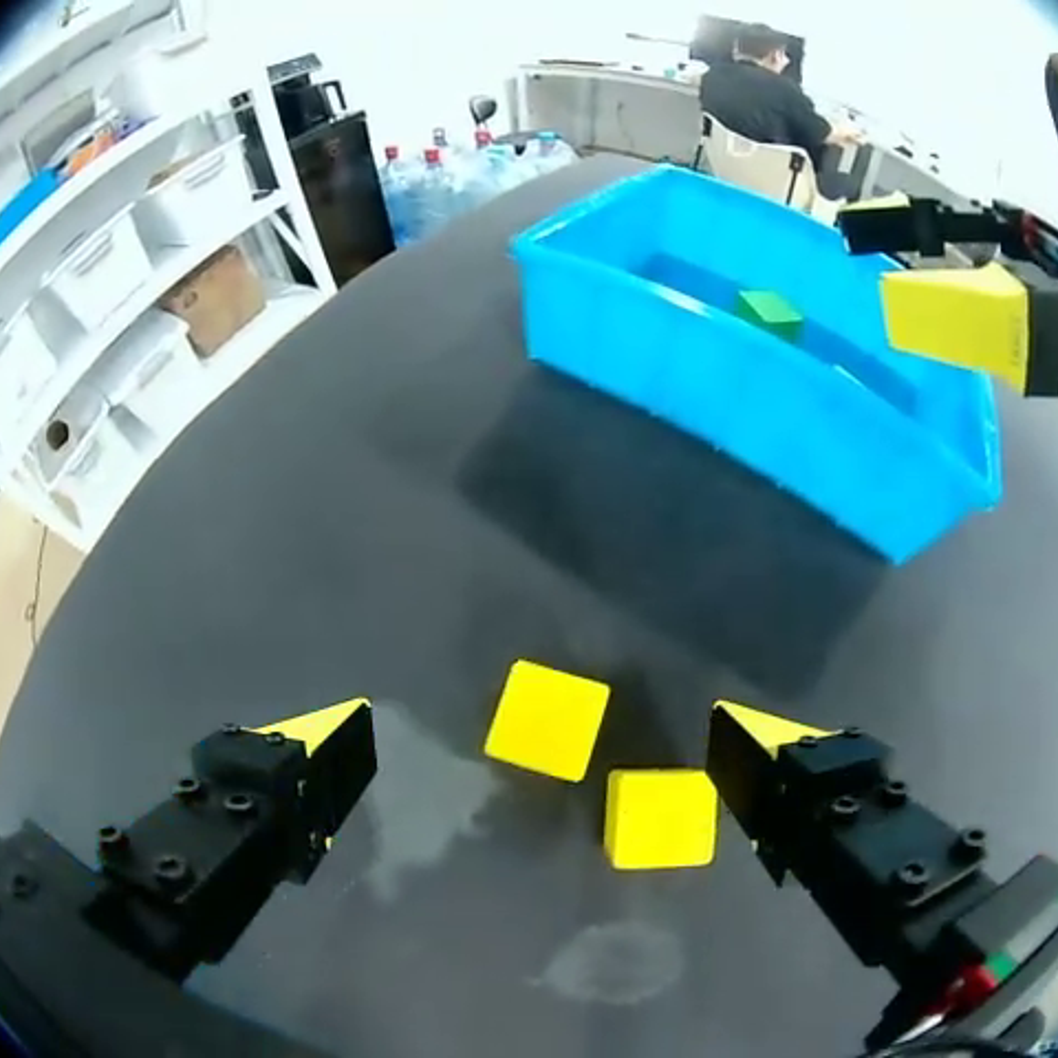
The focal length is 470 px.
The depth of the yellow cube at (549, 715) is 130 millimeters.
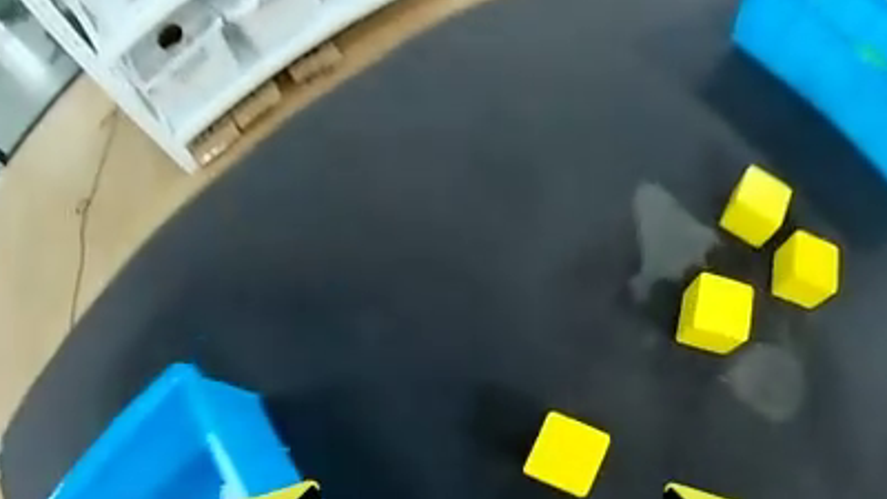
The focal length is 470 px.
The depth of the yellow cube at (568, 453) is 196 millimeters.
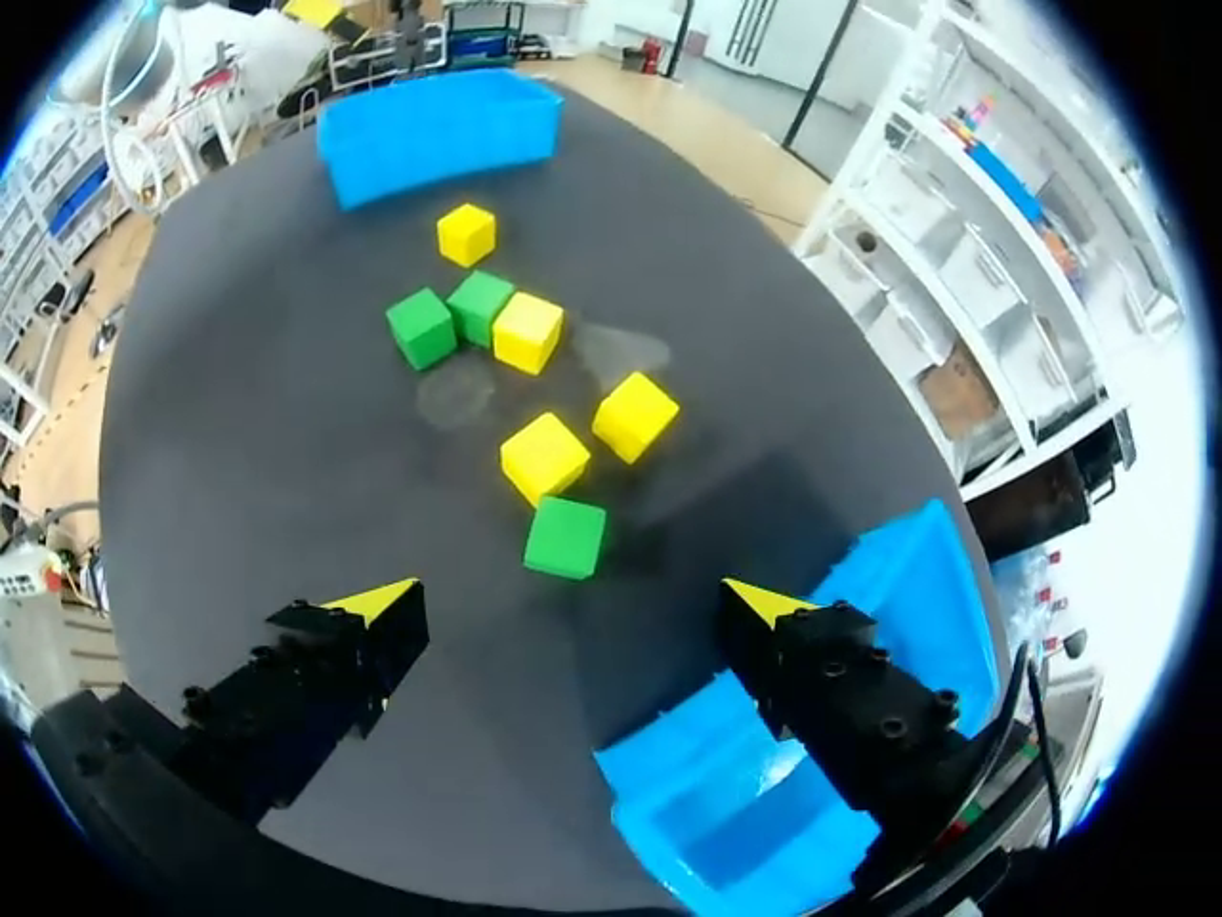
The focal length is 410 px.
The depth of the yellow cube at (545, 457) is 179 millimeters.
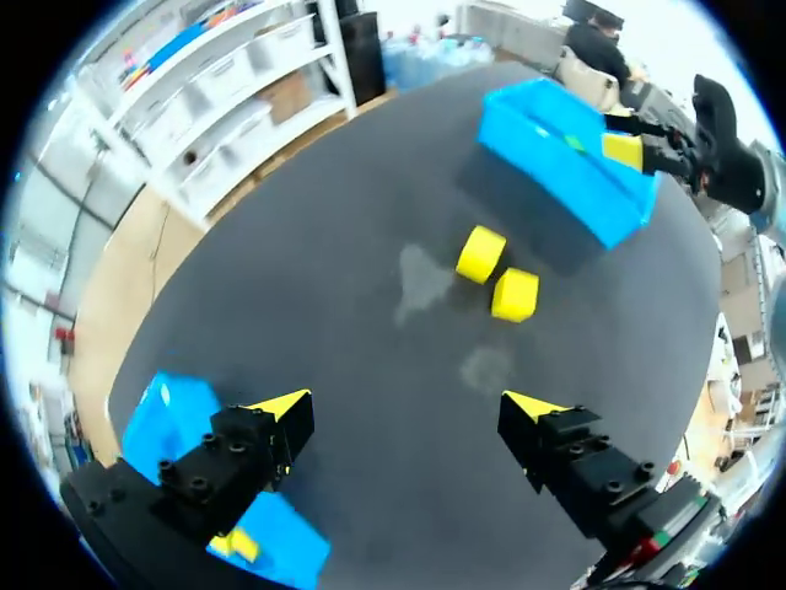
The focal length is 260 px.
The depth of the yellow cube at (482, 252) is 209 millimeters.
